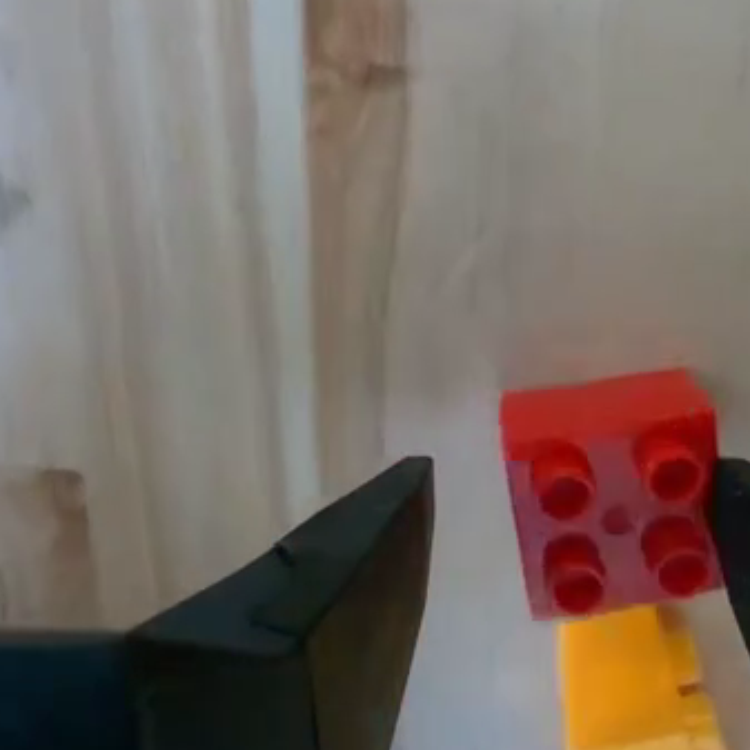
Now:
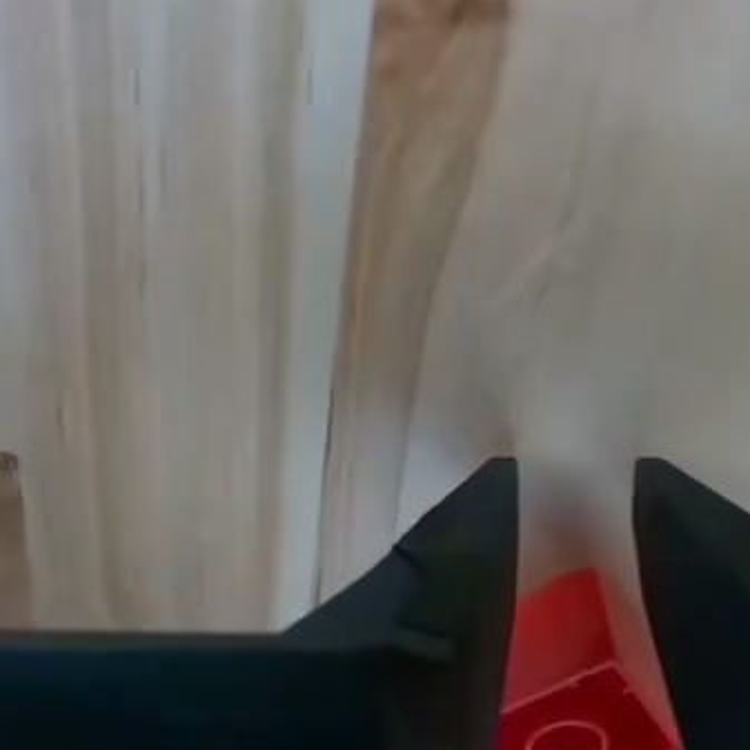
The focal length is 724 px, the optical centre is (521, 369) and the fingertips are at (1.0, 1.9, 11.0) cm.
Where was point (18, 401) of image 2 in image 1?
[79, 428]
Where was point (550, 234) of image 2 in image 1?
[471, 242]
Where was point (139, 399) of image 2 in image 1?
[167, 414]
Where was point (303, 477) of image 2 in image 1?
[302, 466]
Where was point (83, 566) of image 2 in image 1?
[139, 560]
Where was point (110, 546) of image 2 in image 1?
[157, 540]
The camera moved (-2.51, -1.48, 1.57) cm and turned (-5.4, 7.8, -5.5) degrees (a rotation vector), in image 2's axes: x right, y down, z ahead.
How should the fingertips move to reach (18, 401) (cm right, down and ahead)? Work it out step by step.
In image 1: (79, 428)
Lens distortion: small
With the camera's turn undone = (79, 428) rotated by (5.4, -7.8, 5.5) degrees = (-70, 310)
Parallax in y = 310 - 401 = -91 px
Pixels from centre = 310 - 369 = -59 px
Depth = (focal length × move down - pixels from centre × move ahead) / parallax = (724 × (-1.48) - (-59) × 1.57) / (-91) = (-1071.52 - (-92.63)) / (-91) = -978.89 / (-91) = 10.8 cm
Right of the camera = (x - centre x) × depth / focal length = (18 - 521) × 10.8 / 724 = -7.5 cm
Down from the camera = (y - centre y) × depth / focal length = (401 - 369) × 10.8 / 724 = 0.5 cm
Offset = (right, down, depth) - fingertips = (-7.5, 0.5, 10.8) - (1.0, 1.9, 11.0) = (-8.5, -1.4, -0.2) cm
If I closed now, would that point be between the fingertips? no
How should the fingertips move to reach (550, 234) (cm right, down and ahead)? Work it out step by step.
In image 1: (471, 242)
Lens distortion: small
With the camera's turn undone = (471, 242) rotated by (5.4, -7.8, 5.5) degrees = (385, 158)
Parallax in x = 385 - 550 = -165 px
Pixels from centre = 385 - 521 = -136 px
Depth = (focal length × move right - pixels from centre × move ahead) / parallax = (724 × (-2.51) - (-136) × 1.57) / (-165) = (-1817.24 - (-213.52)) / (-165) = -1603.72 / (-165) = 9.7 cm
Right of the camera = (x - centre x) × depth / focal length = (550 - 521) × 9.7 / 724 = 0.4 cm
Down from the camera = (y - centre y) × depth / focal length = (234 - 369) × 9.7 / 724 = -1.8 cm
Offset = (right, down, depth) - fingertips = (0.4, -1.8, 9.7) - (1.0, 1.9, 11.0) = (-0.6, -3.7, -1.3) cm
If I closed now, would that point be between the fingertips? no
